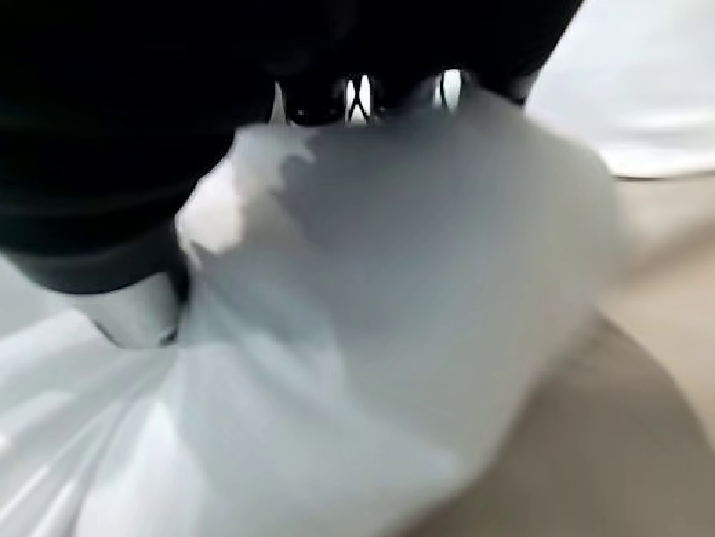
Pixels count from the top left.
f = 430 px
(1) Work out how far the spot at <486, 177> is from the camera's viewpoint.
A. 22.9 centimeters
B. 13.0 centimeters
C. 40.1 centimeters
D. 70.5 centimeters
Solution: B
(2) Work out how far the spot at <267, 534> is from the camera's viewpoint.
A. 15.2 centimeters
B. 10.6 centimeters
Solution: B
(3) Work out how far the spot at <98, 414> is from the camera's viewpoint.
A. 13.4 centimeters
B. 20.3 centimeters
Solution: A
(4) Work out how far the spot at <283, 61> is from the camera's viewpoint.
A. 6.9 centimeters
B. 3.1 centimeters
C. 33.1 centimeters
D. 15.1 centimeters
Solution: A
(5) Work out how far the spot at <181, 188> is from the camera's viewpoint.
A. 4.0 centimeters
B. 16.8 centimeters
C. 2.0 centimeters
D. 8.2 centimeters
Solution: D
